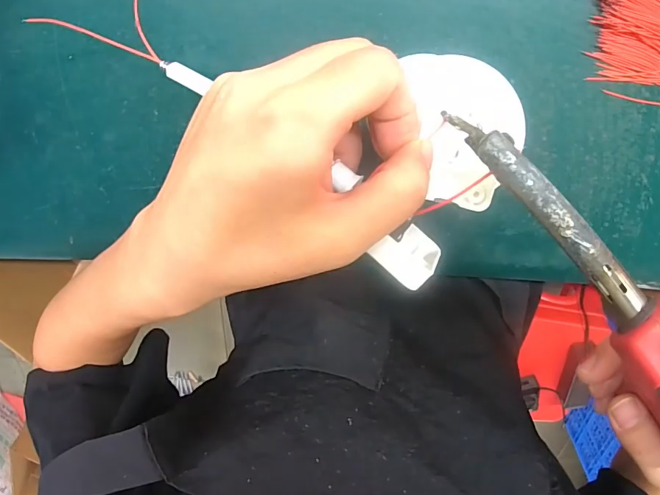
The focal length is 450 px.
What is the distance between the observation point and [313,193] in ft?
0.463

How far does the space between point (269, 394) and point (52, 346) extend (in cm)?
14.5

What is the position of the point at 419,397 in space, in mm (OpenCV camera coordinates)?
(56, 92, 265)

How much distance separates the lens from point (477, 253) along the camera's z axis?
0.935 ft

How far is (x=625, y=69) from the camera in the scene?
22.5cm

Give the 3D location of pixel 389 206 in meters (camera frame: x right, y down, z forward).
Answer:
(0.020, -0.014, 0.154)

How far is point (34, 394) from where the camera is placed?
24.6cm

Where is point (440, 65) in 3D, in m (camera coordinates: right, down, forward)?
(0.046, -0.078, 0.178)

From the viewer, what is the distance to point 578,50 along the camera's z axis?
0.225 metres

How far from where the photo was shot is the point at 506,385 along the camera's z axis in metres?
0.288

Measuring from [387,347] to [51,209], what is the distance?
0.256 m

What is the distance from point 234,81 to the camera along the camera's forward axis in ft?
0.457

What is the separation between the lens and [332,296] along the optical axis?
1.236 feet

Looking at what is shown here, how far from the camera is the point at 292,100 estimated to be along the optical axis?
127 millimetres
